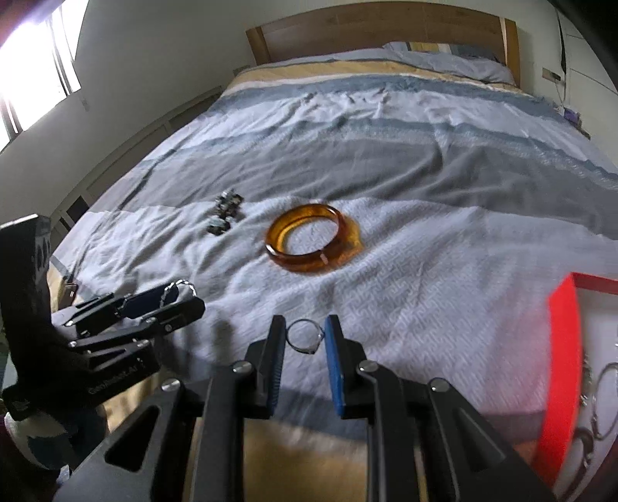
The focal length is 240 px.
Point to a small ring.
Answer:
[305,337]

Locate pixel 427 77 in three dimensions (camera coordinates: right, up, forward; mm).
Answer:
(518, 779, 682)

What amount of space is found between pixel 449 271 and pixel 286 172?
226 mm

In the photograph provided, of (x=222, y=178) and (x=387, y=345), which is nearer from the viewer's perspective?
(x=387, y=345)

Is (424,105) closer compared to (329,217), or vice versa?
(329,217)

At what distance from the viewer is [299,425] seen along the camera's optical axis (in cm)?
11.4

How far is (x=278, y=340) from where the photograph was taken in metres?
0.097

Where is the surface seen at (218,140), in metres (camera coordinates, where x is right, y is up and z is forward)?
(-0.211, 0.287, 0.492)

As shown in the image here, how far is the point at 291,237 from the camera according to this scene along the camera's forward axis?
216mm

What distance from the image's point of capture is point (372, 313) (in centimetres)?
15.2

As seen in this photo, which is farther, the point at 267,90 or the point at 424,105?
the point at 267,90

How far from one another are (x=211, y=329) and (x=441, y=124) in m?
0.463

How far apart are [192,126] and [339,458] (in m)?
1.037

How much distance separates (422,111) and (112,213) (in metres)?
0.715

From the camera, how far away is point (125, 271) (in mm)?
241

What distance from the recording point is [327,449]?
101 millimetres

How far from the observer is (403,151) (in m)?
0.274

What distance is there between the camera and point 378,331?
14.3cm
